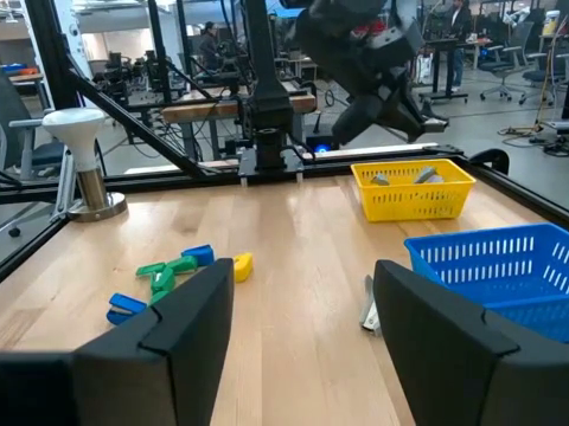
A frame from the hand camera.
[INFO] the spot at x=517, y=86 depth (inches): 171.9
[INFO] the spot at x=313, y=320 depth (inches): 15.0
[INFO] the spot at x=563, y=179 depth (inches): 107.9
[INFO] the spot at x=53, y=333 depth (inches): 15.1
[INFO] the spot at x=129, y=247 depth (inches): 21.4
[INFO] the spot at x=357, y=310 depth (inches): 15.3
